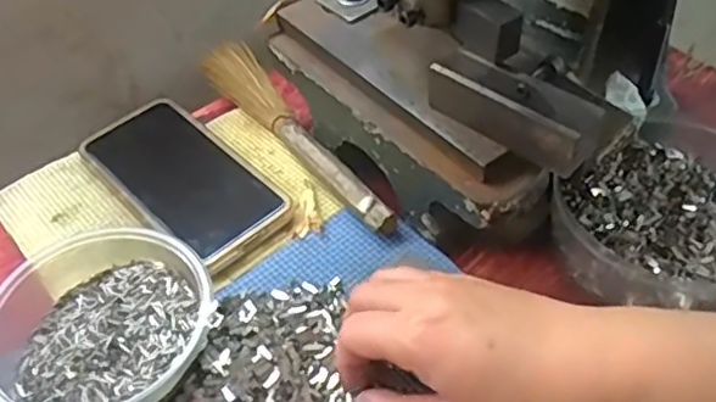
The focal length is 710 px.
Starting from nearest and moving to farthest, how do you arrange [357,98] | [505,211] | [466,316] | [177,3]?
[466,316], [505,211], [357,98], [177,3]

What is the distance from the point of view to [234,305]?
406mm

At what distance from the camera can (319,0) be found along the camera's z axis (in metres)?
0.483

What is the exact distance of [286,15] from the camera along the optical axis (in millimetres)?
477

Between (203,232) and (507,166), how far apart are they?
18.8 cm

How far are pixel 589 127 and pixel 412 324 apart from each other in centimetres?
13.9

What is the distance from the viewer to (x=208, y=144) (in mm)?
488

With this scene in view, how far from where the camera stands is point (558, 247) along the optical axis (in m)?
0.430

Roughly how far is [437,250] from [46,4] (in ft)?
1.298

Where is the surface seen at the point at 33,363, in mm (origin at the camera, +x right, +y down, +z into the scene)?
(-168, 84, 366)

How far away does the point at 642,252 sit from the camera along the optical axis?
16.32 inches

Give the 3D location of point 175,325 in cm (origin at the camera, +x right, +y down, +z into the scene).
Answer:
(-9.5, 6.5, 36.8)

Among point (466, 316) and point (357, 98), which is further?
point (357, 98)

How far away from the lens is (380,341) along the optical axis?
1.028ft

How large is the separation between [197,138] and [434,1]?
0.198 m

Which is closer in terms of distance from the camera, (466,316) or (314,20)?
(466,316)

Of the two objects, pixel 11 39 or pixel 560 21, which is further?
pixel 11 39

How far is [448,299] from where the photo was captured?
0.313 m

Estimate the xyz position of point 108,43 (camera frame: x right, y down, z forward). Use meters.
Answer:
(-0.224, -0.142, 0.635)

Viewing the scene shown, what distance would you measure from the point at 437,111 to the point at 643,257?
0.148 meters

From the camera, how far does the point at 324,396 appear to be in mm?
361

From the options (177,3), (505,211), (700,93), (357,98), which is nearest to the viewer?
(505,211)

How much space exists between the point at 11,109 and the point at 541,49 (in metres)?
0.464
